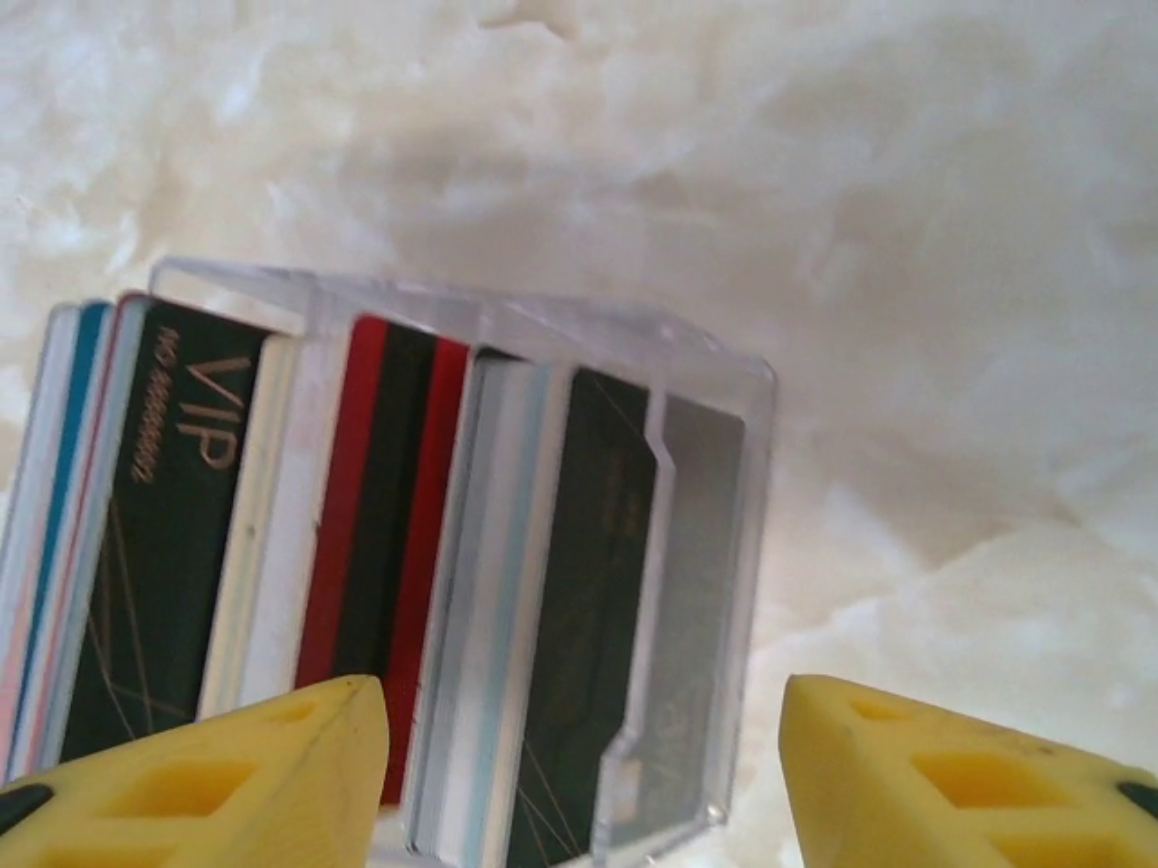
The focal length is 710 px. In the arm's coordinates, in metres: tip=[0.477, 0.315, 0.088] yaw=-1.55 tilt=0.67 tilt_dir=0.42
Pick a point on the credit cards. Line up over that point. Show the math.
Credit cards: pixel (389, 507)
Where the gripper would land: (643, 669)
Error right in the picture ≈ -0.037 m
Error up in the picture ≈ 0.029 m
Picture right, in the arm's axes = (cos(yaw), sin(yaw)) = (cos(-1.55), sin(-1.55)) = (0.021, -1.000)
Picture up, in the arm's axes = (-sin(yaw), cos(yaw)) = (1.000, 0.021)
Move = error right * picture right + error up * picture up = -0.037 * (0.021, -1.000) + 0.029 * (1.000, 0.021) = (0.028, 0.038) m
Goal = tip + move = (0.477, 0.315) + (0.028, 0.038) = (0.505, 0.353) m
Distance to move = sqrt(0.028^2 + 0.038^2) = 0.047 m
Lined up before the move (within 0.02 m)? 0.047 >= 0.02, so no
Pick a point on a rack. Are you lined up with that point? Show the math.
Rack: pixel (706, 452)
Where the gripper would land: (643, 669)
Error right in the picture ≈ 0.011 m
Error up in the picture ≈ 0.041 m
Picture right, in the arm's axes = (cos(yaw), sin(yaw)) = (cos(-1.55), sin(-1.55)) = (0.021, -1.000)
Picture up, in the arm's axes = (-sin(yaw), cos(yaw)) = (1.000, 0.021)
Move = error right * picture right + error up * picture up = 0.011 * (0.021, -1.000) + 0.041 * (1.000, 0.021) = (0.041, -0.010) m
Goal = tip + move = (0.477, 0.315) + (0.041, -0.010) = (0.518, 0.305) m
Distance to move = sqrt(0.041^2 + (-0.010)^2) = 0.042 m
Lined up (within 0.02 m)? 0.042 >= 0.02, so no
